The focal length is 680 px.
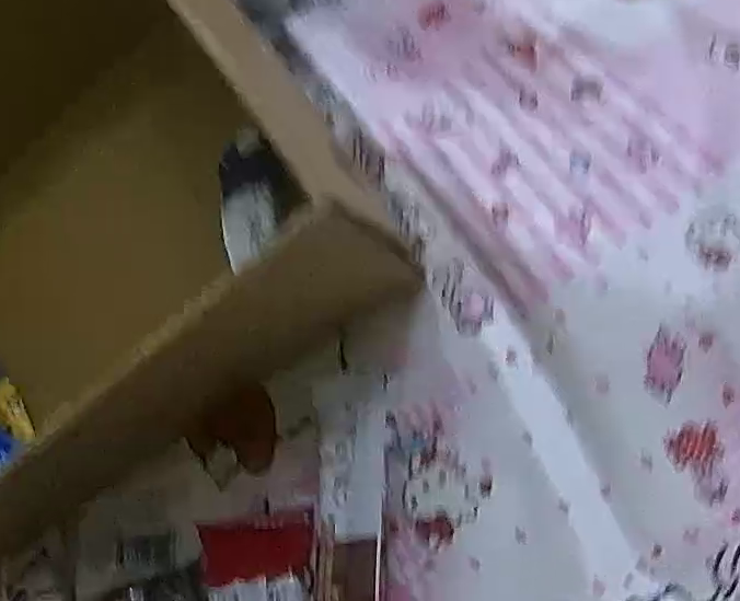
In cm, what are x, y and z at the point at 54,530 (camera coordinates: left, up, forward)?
(13.3, -9.5, 25.1)

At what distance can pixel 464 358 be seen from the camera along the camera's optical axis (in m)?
0.21

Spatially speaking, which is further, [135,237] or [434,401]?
[135,237]

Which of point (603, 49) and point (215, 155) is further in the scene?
point (215, 155)

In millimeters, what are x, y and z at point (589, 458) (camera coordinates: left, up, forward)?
(-62, -41, 177)

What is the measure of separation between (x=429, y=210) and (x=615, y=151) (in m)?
0.07

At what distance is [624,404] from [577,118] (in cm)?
9.6

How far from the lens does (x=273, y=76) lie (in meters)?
0.20

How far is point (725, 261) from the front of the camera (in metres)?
0.17

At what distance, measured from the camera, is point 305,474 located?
8.69 inches

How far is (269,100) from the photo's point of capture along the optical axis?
16.0cm

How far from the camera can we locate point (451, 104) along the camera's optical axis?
242 mm

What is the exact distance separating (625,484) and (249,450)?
13.2cm

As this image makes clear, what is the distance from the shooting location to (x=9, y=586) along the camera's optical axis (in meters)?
0.26

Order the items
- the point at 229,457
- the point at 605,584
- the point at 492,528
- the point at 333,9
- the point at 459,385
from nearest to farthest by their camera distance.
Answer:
the point at 605,584 < the point at 492,528 < the point at 459,385 < the point at 229,457 < the point at 333,9

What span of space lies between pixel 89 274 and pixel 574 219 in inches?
7.81

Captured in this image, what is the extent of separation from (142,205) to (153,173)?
1.4cm

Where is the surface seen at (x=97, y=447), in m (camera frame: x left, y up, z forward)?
(0.083, -0.043, 0.190)

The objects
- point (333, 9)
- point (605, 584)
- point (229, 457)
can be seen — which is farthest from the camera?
point (333, 9)

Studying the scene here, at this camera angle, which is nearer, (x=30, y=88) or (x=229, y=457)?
(x=229, y=457)

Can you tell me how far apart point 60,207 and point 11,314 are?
57 mm

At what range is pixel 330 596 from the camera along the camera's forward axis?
0.588 ft

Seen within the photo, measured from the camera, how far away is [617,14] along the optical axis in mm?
217
